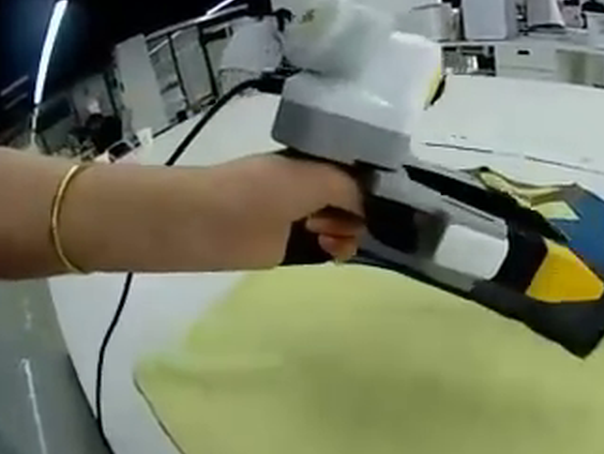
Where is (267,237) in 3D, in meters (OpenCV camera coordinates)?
(-0.017, 0.005, 0.195)

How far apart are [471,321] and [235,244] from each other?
0.553 ft

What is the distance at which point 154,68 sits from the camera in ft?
20.370

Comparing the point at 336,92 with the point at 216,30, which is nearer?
the point at 336,92

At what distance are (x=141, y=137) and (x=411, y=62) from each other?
1704mm

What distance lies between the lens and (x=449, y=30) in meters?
2.493

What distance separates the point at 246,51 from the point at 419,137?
7.138ft

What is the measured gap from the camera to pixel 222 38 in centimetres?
637.4

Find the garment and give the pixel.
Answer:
(589, 257)

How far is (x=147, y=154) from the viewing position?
1387mm

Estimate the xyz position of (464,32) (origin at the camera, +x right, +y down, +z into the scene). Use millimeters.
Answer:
(963, -1381, 2319)

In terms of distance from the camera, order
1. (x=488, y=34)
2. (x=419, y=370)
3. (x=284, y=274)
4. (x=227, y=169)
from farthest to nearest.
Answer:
(x=488, y=34) → (x=284, y=274) → (x=419, y=370) → (x=227, y=169)

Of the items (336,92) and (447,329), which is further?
(447,329)

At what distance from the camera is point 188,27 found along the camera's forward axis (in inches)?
242.45

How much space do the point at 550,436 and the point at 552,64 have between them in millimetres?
2399

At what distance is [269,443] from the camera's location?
0.227 m

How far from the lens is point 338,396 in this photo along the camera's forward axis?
238 mm

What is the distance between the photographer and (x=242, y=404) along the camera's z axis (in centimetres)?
26.1
